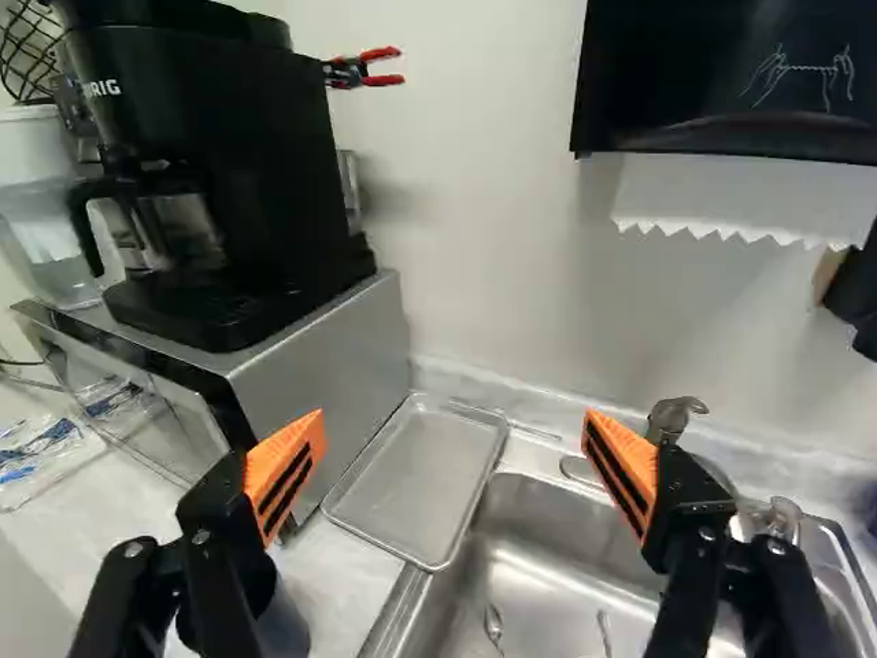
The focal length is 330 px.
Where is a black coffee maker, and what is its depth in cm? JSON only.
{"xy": [236, 240], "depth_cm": 41.3}
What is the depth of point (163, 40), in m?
0.257
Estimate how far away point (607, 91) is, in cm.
25.4
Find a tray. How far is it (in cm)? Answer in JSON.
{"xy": [409, 492], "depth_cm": 57.7}
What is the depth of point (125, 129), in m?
0.273
